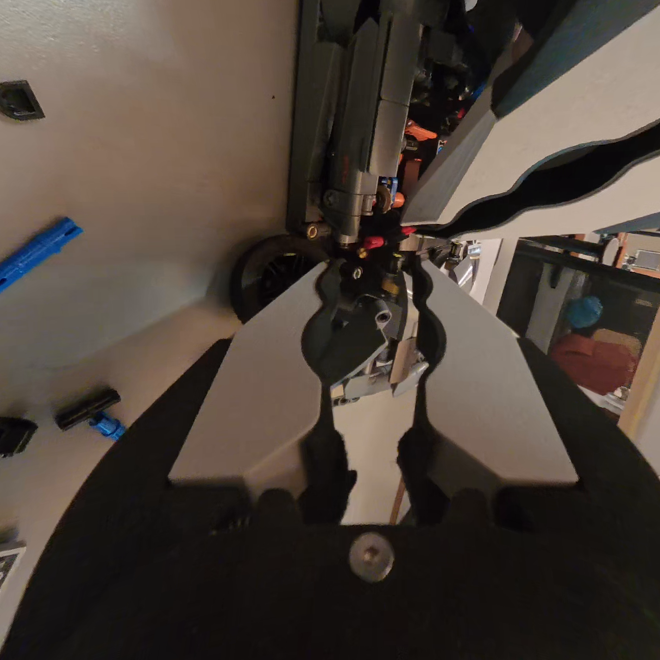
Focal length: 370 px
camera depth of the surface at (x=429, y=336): 10.2 cm
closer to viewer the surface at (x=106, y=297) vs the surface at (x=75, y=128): the surface at (x=75, y=128)
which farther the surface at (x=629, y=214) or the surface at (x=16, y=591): the surface at (x=16, y=591)
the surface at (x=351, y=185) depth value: 13.4 cm
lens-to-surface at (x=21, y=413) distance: 11.9 cm
